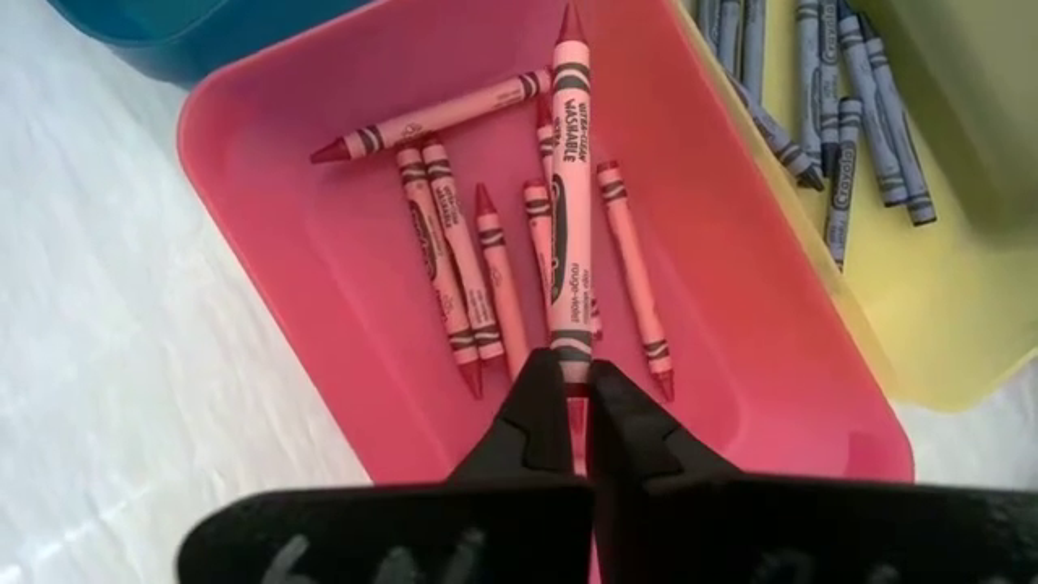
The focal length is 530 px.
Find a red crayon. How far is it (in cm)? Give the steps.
Position in the image: (409, 156)
Opposite edges: (404, 146), (479, 398)
Apparent span = √((479 - 404)² + (398 - 146)²) = 263 px
Actual span ≈ 9.1 cm
Distance from the camera = focal length · actual span / apparent span = 530 · 9.1 / 263 = 18.3 cm
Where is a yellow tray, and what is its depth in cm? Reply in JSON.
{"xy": [935, 291], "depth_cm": 21.7}
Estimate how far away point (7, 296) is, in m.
0.18
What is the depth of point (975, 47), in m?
0.20
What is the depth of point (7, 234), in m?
0.18
